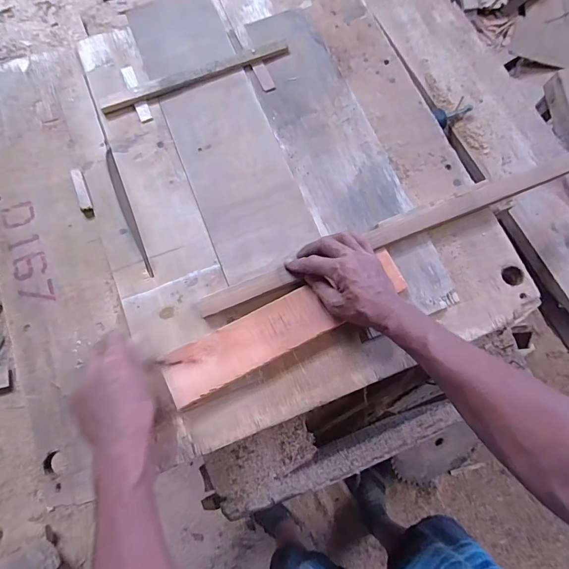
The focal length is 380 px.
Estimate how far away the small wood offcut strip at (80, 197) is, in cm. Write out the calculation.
Edge pixels: (75, 168), (89, 218)
True span ≈ 8.4 cm
Span in pixels = sqrt((89 - 75)^2 + (218 - 168)^2) = 52 px
Distance = focal length * true span / span in pixels = 380 * 8.4 / 52 = 61.4 cm
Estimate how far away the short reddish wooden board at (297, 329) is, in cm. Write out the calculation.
Edge pixels: (167, 385), (397, 266)
True span ≈ 36.4 cm
Span in pixels = sqrt((397 - 167)^2 + (385 - 266)^2) = 259 px
Distance = focal length * true span / span in pixels = 380 * 36.4 / 259 = 53.4 cm
